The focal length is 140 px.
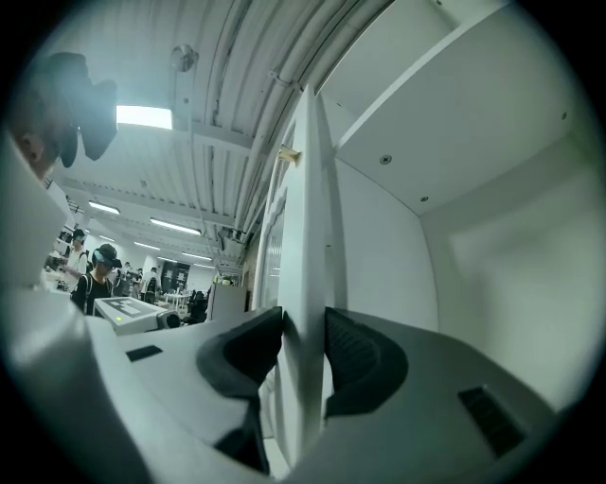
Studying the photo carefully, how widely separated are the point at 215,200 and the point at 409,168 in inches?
107.12

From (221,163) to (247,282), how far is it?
6.541ft

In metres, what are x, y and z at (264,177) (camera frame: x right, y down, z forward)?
(-0.355, -0.609, 1.280)

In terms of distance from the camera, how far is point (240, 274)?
2.739m

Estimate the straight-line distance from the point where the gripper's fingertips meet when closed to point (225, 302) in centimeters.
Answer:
221.9

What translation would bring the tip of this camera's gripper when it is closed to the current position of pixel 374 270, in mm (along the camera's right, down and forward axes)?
(76, -24, 20)

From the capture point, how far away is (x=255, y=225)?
2607mm

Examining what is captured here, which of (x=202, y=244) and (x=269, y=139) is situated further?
(x=202, y=244)

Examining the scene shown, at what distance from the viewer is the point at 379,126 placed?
0.106 metres

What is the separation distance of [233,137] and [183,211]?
2.062 meters

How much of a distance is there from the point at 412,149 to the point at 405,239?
109 mm

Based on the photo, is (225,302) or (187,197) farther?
(187,197)

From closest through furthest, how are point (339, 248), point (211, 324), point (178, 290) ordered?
point (211, 324)
point (339, 248)
point (178, 290)

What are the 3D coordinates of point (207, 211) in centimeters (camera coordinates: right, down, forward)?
(-186.9, -58.9, 252.6)

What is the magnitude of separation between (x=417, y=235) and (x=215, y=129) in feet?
5.541

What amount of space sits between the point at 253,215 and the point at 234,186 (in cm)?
54.2

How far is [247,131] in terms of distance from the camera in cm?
116.7

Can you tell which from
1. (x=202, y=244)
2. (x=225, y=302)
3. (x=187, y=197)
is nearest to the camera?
(x=225, y=302)

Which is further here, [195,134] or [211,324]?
[195,134]

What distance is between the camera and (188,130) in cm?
88.4

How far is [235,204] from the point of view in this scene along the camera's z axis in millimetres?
2349

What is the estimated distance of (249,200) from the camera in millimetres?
1783

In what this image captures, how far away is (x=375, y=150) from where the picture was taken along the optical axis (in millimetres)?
131

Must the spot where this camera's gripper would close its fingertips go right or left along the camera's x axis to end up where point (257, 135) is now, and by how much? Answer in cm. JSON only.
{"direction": "left", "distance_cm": 32.3}

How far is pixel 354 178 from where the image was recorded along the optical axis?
14.3 centimetres

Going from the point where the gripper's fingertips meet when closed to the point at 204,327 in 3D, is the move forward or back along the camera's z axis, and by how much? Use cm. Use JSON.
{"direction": "back", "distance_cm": 4.9}

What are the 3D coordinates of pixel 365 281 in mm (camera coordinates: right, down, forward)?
(57, 36, 119)
